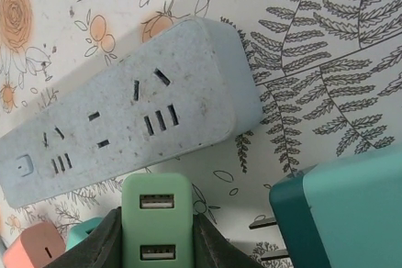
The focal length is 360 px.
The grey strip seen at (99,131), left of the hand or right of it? left
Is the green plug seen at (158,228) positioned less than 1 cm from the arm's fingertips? no
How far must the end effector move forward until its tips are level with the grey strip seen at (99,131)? 0.035 m
